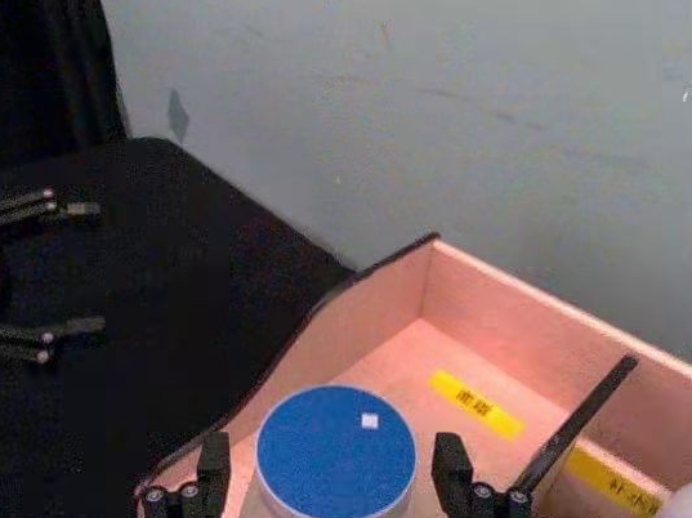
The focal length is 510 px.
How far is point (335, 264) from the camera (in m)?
0.497
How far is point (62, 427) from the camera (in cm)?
34.7
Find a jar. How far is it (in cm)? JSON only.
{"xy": [335, 451], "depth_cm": 14.3}
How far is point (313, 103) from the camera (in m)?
0.447
